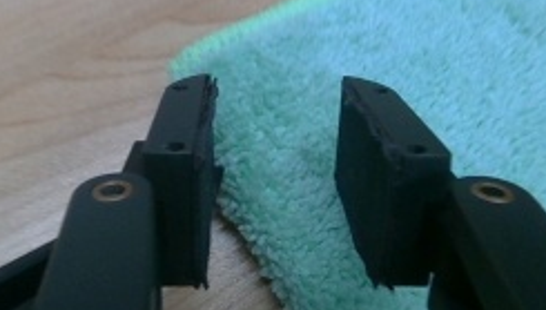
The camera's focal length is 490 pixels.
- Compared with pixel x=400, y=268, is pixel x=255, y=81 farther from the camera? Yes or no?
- Yes
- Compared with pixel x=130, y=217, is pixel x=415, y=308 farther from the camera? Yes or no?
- Yes
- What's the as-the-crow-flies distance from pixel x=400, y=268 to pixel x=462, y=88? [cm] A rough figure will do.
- 7 centimeters
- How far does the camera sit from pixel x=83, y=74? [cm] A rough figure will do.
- 12 centimeters
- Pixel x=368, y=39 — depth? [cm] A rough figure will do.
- 13 centimeters
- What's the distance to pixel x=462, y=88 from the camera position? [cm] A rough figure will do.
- 13 centimeters
